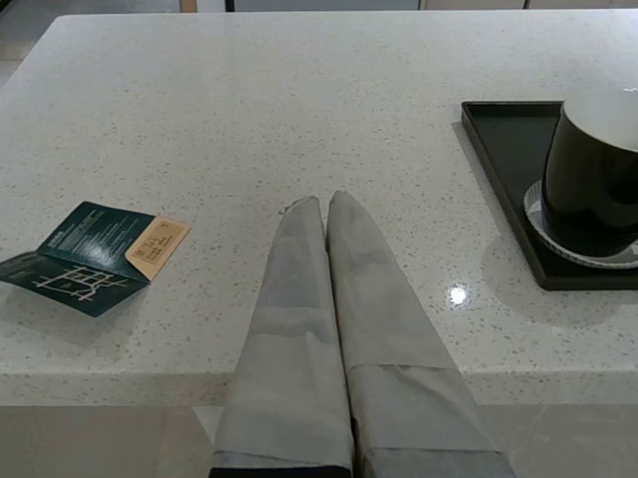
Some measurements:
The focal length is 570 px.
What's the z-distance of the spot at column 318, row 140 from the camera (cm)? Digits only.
54.7
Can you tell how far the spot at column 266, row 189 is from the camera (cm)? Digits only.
48.4
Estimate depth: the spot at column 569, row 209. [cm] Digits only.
40.3
